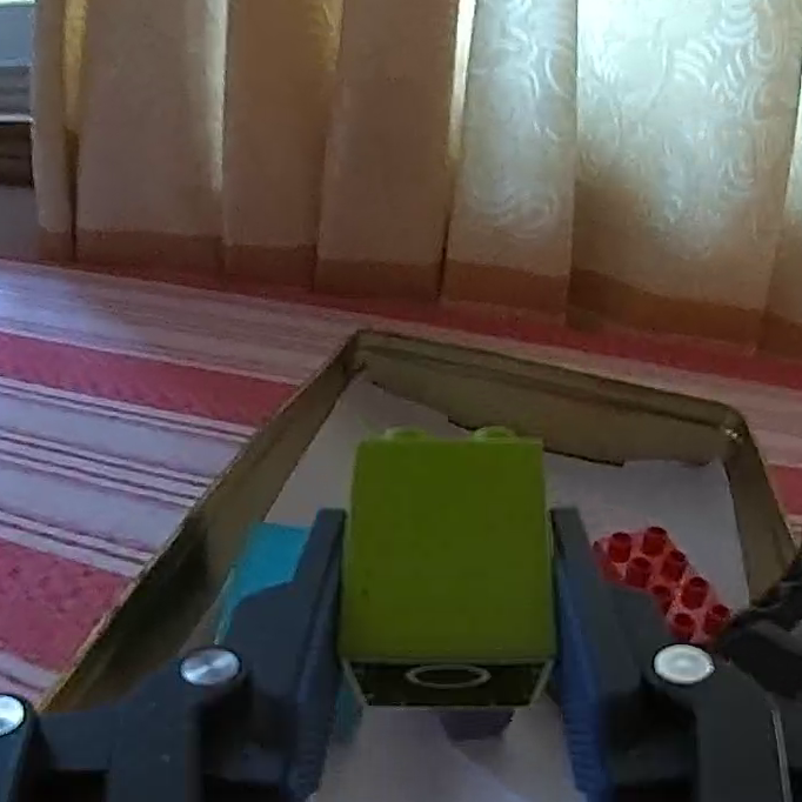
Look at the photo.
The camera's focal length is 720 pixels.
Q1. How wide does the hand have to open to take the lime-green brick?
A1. around 3.1 cm

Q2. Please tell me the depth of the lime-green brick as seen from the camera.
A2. around 10.8 cm

